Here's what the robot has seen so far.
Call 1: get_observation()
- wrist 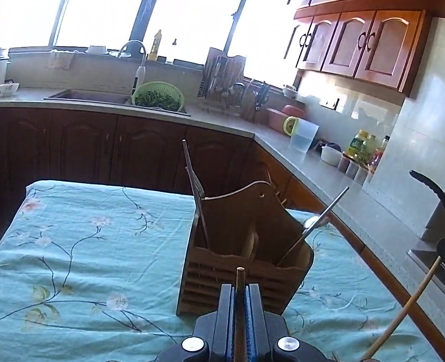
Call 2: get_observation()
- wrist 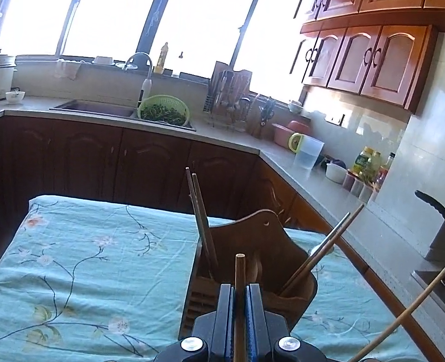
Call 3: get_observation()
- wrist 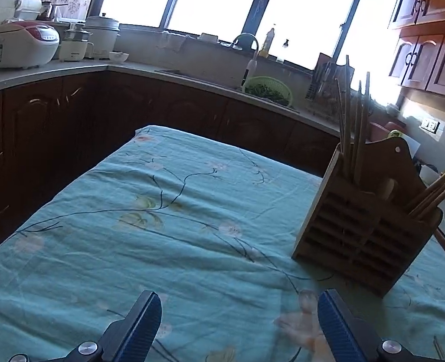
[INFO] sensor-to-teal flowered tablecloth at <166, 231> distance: 11.0 inches
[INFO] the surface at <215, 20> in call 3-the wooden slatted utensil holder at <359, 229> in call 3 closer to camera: the wooden slatted utensil holder at <359, 229> in call 3
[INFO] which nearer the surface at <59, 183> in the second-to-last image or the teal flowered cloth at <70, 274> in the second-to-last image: the teal flowered cloth at <70, 274> in the second-to-last image
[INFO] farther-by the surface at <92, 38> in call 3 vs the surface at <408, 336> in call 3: 40.3 inches
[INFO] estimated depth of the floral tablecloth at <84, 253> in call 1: 14.8 inches
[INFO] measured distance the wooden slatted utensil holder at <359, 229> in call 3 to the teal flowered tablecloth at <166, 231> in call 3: 8.3 inches
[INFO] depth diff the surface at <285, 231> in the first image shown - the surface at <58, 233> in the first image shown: -2.7 inches
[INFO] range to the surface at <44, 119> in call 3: 34.7 inches
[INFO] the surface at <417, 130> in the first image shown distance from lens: 33.0 inches
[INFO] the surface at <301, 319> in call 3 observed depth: 8.5 inches
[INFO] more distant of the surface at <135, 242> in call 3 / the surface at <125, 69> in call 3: the surface at <125, 69> in call 3
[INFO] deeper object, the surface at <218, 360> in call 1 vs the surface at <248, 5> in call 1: the surface at <248, 5> in call 1
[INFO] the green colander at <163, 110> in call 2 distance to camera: 59.5 inches
